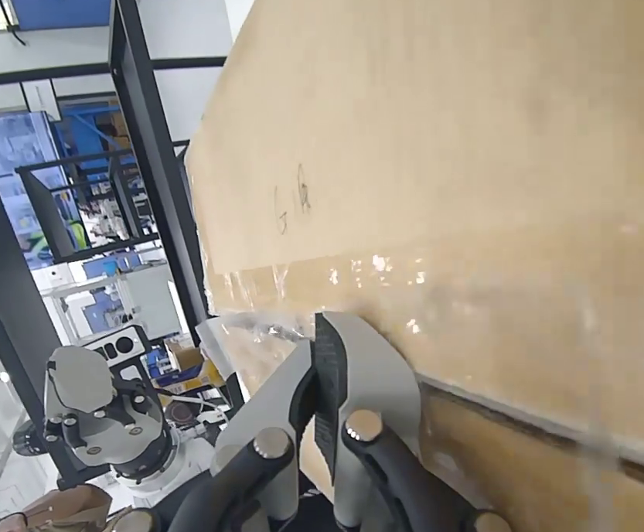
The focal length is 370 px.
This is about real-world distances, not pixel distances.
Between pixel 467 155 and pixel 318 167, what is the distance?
5.9cm

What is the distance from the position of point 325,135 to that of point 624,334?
9.0 cm

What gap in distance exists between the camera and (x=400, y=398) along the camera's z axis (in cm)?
9.0

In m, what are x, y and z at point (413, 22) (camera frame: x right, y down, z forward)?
(0.018, -0.047, 0.077)

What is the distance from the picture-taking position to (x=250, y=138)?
16.5 cm

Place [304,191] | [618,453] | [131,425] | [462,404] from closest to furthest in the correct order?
[618,453], [462,404], [304,191], [131,425]

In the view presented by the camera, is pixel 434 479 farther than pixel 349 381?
No

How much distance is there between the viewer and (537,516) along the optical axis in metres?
0.071

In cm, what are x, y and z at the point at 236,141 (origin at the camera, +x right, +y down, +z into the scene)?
(-3.9, -5.6, 18.0)

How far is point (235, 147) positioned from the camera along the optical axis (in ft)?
0.603

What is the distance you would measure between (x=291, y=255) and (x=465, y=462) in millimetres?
97

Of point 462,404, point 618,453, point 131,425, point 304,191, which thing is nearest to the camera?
point 618,453

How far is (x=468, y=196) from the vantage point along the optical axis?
7.2 cm

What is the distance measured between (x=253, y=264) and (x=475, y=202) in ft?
0.469

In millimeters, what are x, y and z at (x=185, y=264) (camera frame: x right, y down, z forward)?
(-286, 0, 800)

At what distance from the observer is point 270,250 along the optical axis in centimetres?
17.3

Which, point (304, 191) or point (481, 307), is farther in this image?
point (304, 191)

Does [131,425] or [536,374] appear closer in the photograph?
[536,374]

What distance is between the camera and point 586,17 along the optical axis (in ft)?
0.164

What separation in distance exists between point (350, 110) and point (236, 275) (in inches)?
5.96

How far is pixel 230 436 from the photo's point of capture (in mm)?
85

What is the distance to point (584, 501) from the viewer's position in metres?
0.062
